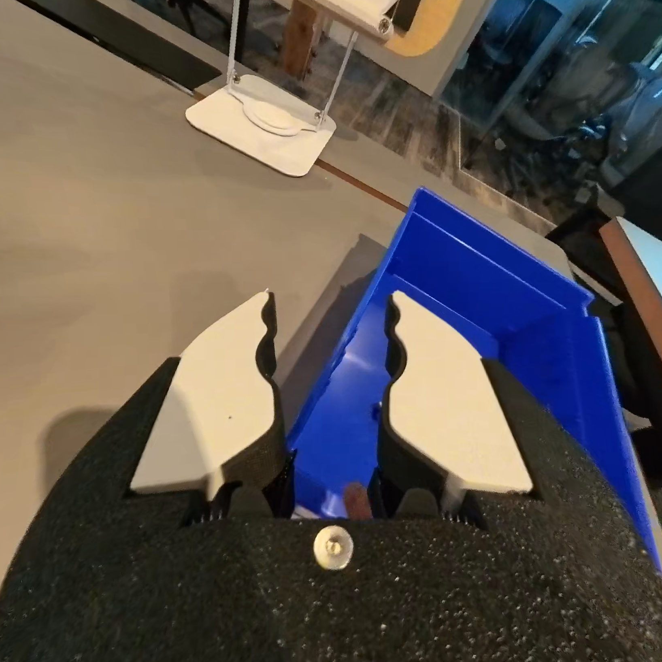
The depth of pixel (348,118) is 219.9 cm.
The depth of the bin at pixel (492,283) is 35.7 cm.
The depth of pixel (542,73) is 274.0 cm.
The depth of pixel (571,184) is 293.7 cm.
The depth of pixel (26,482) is 18.2 cm.
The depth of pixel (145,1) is 156.2 cm.
